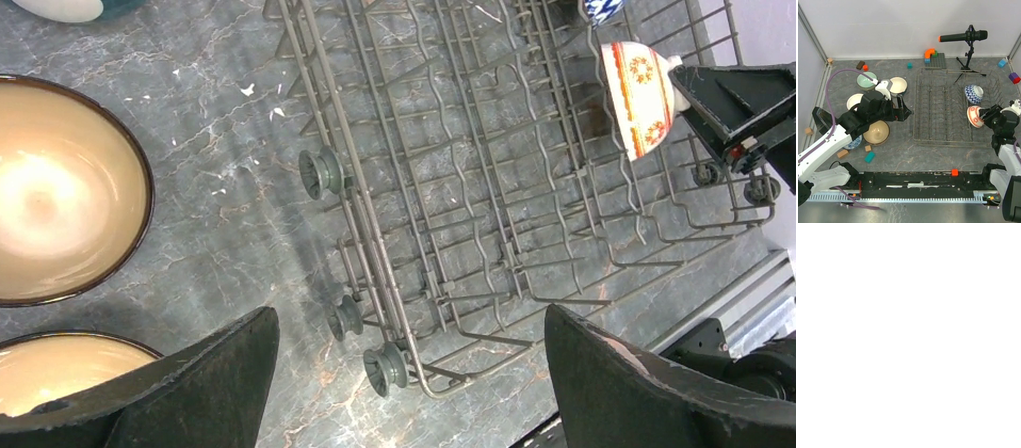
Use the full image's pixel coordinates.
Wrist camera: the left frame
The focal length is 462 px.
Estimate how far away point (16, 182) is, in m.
0.254
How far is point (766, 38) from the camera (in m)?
0.576
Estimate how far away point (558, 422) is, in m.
0.440
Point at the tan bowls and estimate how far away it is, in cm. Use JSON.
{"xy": [47, 187], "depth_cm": 26.2}
